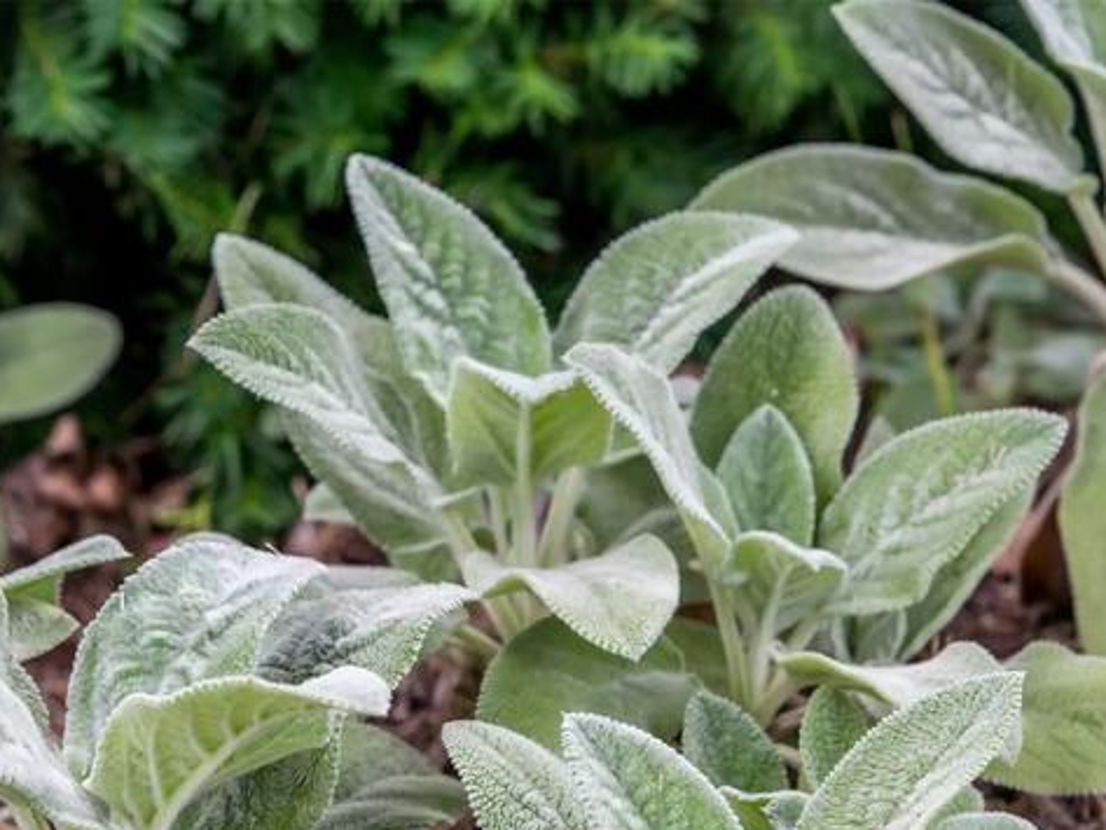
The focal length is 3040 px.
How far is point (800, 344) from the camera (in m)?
1.04
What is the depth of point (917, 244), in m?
1.14
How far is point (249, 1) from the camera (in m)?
1.25
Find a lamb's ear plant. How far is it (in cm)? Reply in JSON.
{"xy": [840, 543], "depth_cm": 101.4}
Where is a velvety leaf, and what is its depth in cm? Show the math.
Location: (880, 213)
Opposite edges: (702, 190), (1044, 237)
Size in the image = √((1044 - 702)² + (237 - 190)²) = 345 px
True size ≈ 12.9 cm
Distance = focal length · true size / size in the image = 3040 · 12.9 / 345 = 113.7 cm
